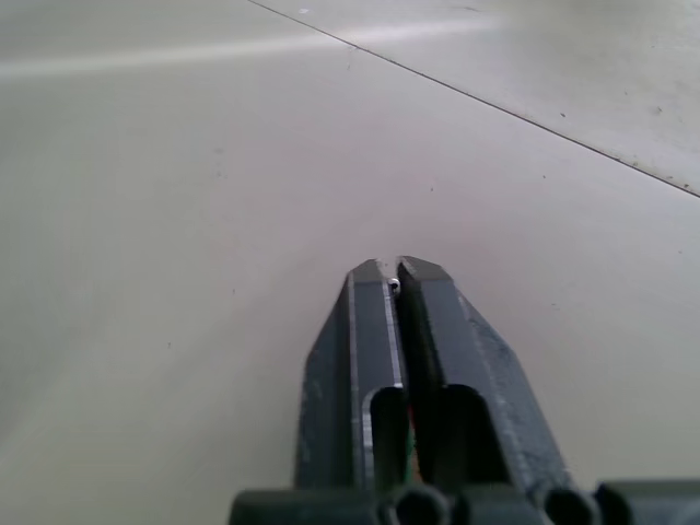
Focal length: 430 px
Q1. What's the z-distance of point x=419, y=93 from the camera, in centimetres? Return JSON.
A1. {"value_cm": 17.1}

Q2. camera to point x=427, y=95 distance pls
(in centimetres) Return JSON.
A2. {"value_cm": 16.9}

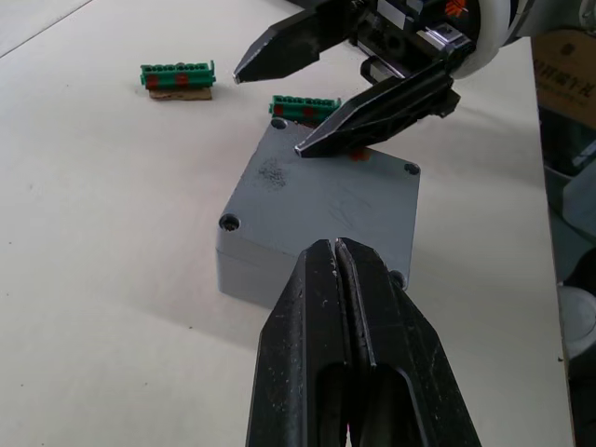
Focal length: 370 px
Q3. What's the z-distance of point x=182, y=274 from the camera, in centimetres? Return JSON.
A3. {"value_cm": 18.6}

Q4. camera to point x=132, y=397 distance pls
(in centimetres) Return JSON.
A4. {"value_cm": 15.3}

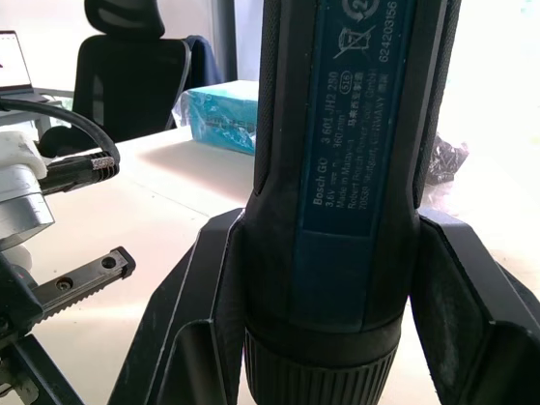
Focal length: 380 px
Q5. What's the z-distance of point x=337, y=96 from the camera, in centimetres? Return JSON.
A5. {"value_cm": 6.4}

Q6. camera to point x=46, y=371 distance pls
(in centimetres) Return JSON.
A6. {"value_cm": 12.8}

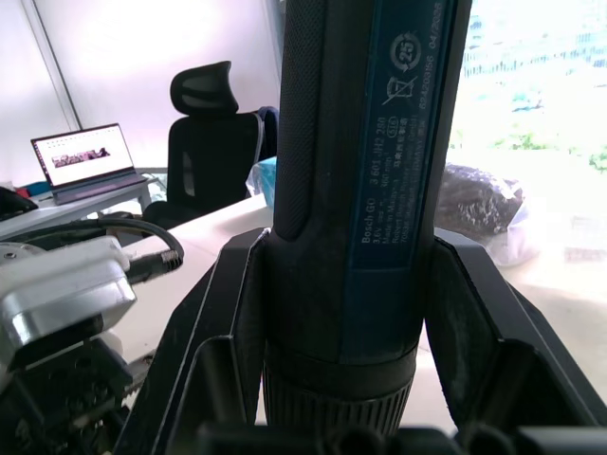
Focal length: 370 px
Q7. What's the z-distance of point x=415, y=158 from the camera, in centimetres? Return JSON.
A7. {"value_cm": 6.6}

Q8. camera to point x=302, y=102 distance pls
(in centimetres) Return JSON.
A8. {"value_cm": 6.7}

